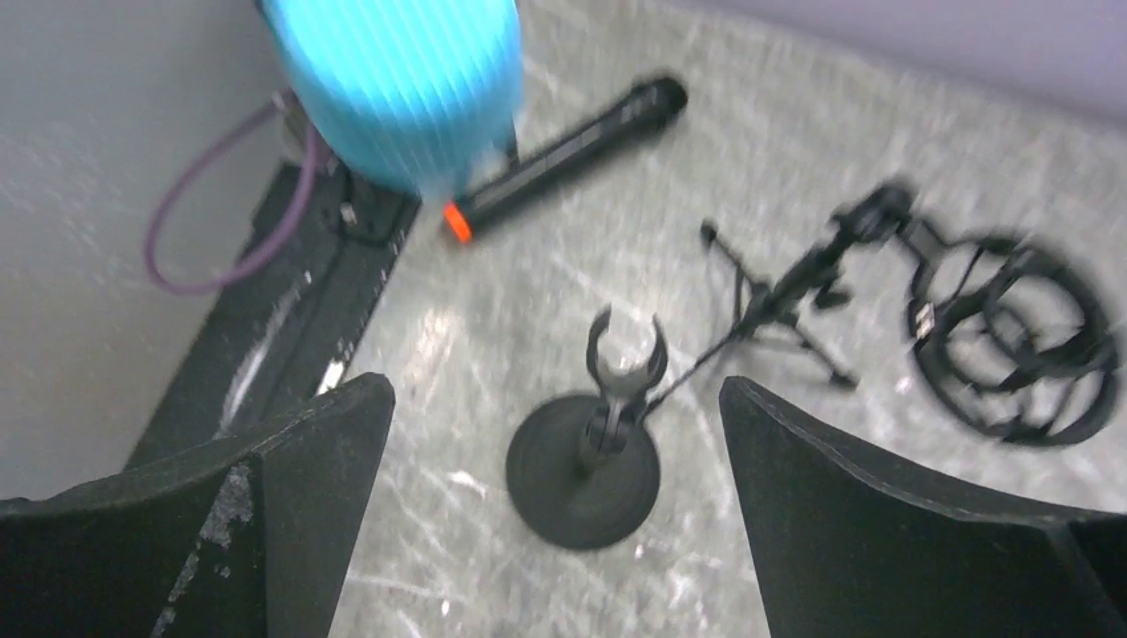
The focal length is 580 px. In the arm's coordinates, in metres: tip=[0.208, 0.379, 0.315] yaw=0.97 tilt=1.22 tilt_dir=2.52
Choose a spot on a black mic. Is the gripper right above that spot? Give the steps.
Black mic: pixel (565, 140)
Where the gripper would land: (542, 478)
Gap right in the image ≈ 0.013 m
Gap up in the image ≈ 0.278 m
Image right, in the arm's axes = (cos(yaw), sin(yaw)) = (cos(0.97), sin(0.97)) = (0.565, 0.825)
Image up, in the arm's axes = (-sin(yaw), cos(yaw)) = (-0.825, 0.565)
Move = gap right × image right + gap up × image up = 0.013 × (0.565, 0.825) + 0.278 × (-0.825, 0.565) = (-0.222, 0.168) m
New position = tip + move = (0.208, 0.379) + (-0.222, 0.168) = (-0.014, 0.547) m
Distance to move = √((-0.222)² + 0.168²) = 0.278 m
Lined up (within 0.02 m)? 0.278 ≥ 0.02, so no
